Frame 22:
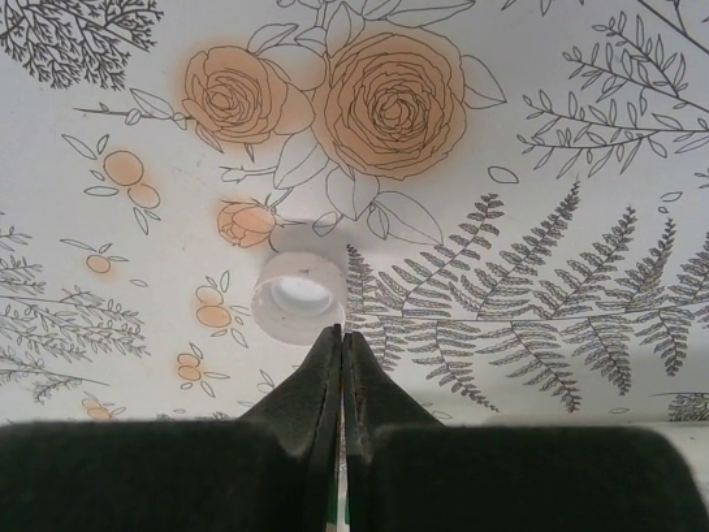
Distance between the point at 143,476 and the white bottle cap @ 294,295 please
5.5 inches
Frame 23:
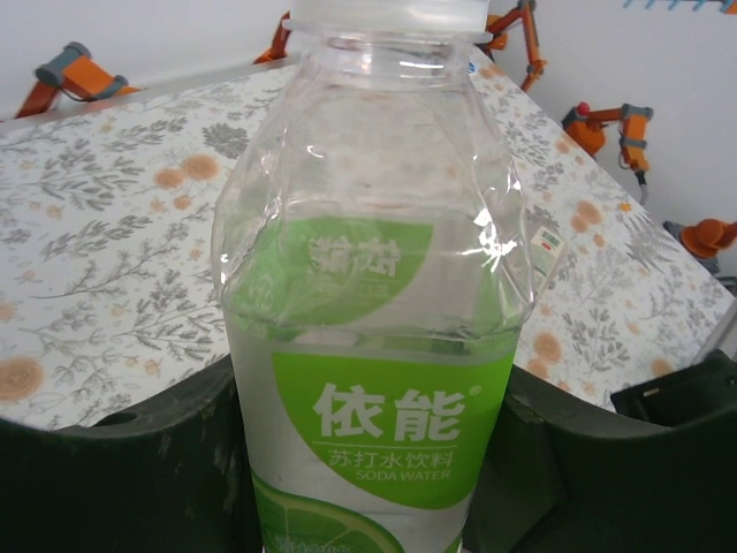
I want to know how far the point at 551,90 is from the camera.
34.7 inches
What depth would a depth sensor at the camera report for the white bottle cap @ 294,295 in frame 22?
6.7 inches
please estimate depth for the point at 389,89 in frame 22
5.1 inches
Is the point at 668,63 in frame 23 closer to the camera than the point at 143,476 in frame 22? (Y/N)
N
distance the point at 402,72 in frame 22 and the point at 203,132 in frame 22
2.2 inches
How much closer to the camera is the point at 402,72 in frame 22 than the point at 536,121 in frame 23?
26.8 inches
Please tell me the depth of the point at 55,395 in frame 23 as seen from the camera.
15.3 inches
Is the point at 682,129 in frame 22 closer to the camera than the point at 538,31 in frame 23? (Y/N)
Y
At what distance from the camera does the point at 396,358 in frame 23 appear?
2.9 inches
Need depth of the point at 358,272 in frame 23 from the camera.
2.9 inches
